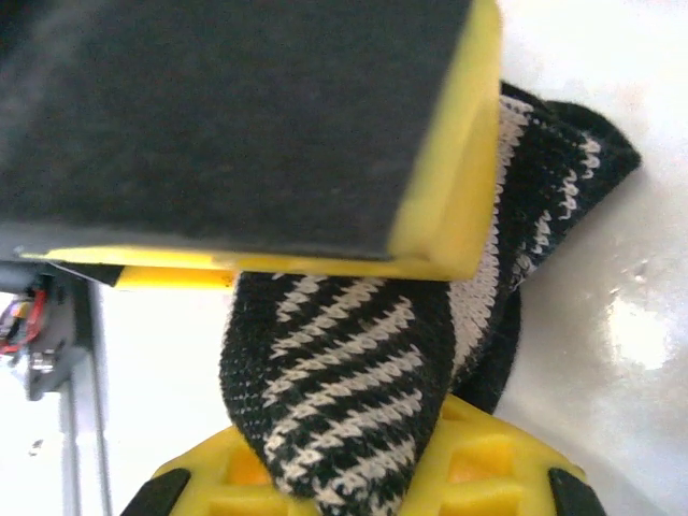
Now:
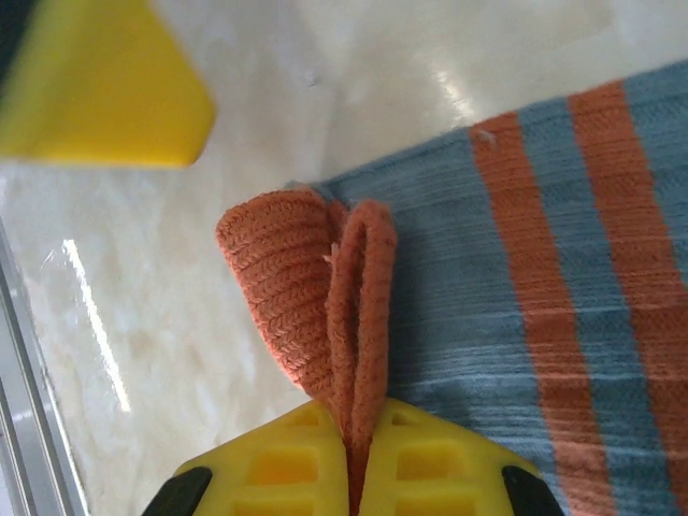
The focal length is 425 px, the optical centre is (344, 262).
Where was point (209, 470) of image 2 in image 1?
on the gripper
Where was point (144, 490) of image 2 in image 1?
out of view
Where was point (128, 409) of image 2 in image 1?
out of view
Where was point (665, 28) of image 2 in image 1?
out of view
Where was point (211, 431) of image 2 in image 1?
out of view
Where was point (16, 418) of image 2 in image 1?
out of view
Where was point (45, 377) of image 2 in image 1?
out of view
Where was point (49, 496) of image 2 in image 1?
out of view
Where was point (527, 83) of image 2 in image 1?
out of view
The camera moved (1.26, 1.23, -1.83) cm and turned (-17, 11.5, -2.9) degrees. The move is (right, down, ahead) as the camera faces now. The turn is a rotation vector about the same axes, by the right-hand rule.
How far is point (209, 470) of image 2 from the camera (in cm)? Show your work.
Match in image 1: it moves with the camera, so can't triangulate
Depth ≈ 6.3 cm
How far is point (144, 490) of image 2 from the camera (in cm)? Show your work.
Match in image 1: out of view, so can't triangulate
Depth ≈ 16.0 cm
